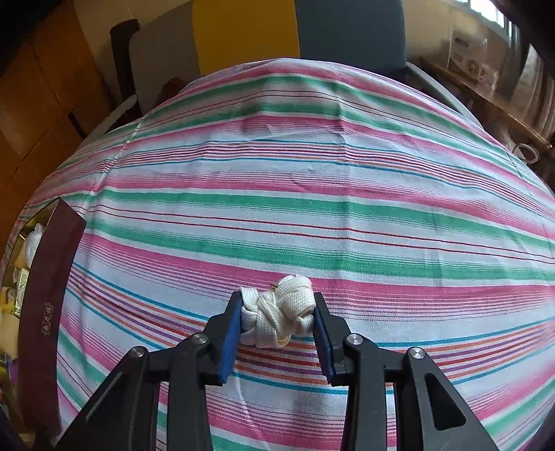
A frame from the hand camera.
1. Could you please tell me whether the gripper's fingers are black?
Yes, they are.
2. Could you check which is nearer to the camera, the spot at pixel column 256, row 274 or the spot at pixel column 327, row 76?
The spot at pixel column 256, row 274.
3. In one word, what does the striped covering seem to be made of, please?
Fabric
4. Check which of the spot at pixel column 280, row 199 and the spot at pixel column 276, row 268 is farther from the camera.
The spot at pixel column 280, row 199.
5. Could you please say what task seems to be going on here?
The gripper seems to be picking up or putting down a small crumpled white item on the striped cloth.
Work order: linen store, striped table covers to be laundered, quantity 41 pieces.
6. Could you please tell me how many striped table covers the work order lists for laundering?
The work order lists 41 pieces for laundering.
